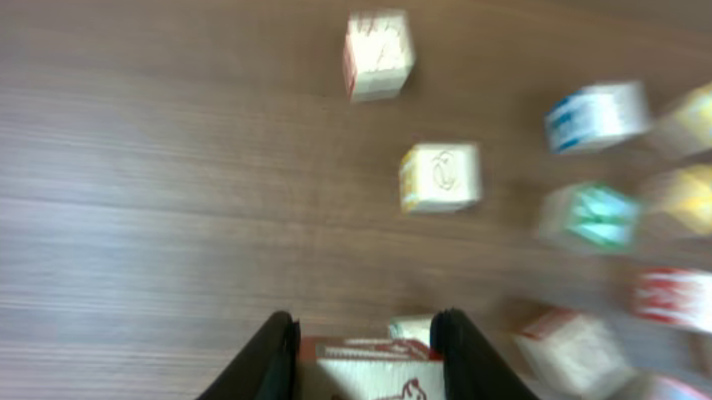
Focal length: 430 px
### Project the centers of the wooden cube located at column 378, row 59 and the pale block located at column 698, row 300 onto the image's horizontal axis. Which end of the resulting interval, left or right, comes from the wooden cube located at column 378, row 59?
Left

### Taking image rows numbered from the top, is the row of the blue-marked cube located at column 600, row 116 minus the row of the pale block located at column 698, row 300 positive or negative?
Negative

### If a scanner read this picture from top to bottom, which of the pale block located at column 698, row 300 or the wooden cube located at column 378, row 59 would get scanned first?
The wooden cube

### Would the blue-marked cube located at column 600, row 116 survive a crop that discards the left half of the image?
Yes

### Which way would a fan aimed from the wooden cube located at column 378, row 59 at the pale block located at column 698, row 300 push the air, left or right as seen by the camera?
Right

